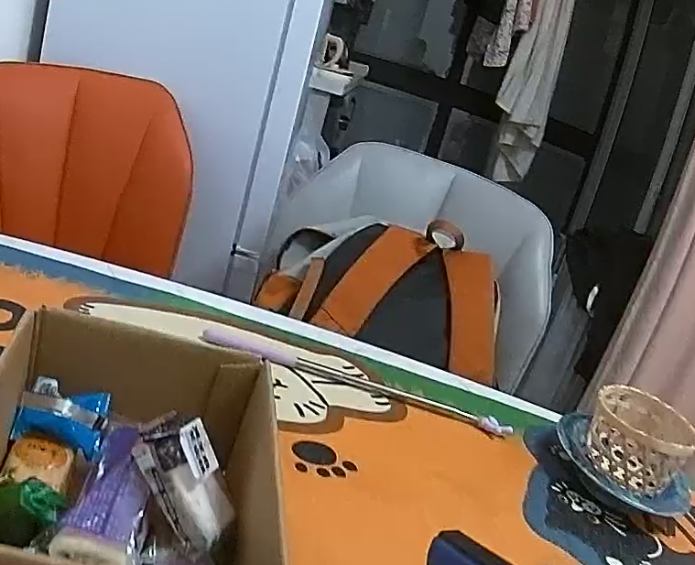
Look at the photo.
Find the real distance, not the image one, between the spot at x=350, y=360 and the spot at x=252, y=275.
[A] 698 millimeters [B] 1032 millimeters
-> [A] 698 millimeters
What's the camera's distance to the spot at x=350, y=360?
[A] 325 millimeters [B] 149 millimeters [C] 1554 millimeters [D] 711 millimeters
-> [D] 711 millimeters
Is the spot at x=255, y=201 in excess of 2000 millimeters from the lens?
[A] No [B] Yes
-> [A] No
